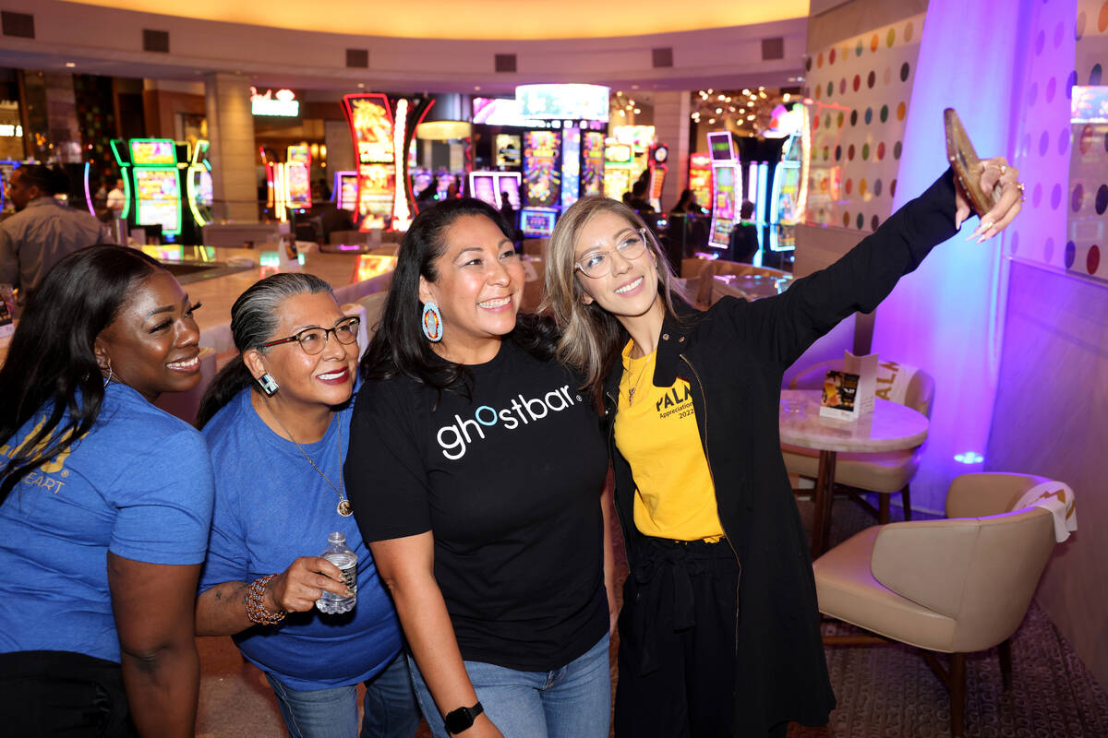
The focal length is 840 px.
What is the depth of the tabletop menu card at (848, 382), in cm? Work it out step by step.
Endpoints: (848, 352), (848, 421)
Actual span ≈ 29.0 cm
Apparent span = 421 - 352 = 69 px
Depth = focal length × actual span / apparent span = 840 × 29.0 / 69 = 353.0 cm
